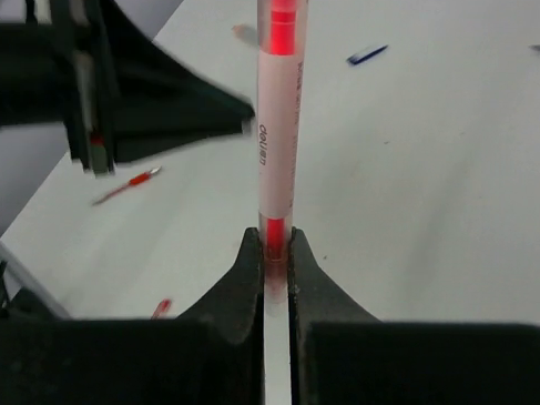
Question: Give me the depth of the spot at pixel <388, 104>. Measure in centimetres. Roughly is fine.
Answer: 47 centimetres

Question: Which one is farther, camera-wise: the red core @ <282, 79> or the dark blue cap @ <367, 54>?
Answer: the dark blue cap

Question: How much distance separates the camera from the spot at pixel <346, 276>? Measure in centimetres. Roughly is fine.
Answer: 40 centimetres

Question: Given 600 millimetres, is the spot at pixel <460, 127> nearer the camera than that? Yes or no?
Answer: yes

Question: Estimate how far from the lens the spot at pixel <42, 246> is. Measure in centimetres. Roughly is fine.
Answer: 65 centimetres

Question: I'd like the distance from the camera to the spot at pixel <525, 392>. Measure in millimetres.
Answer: 32 millimetres

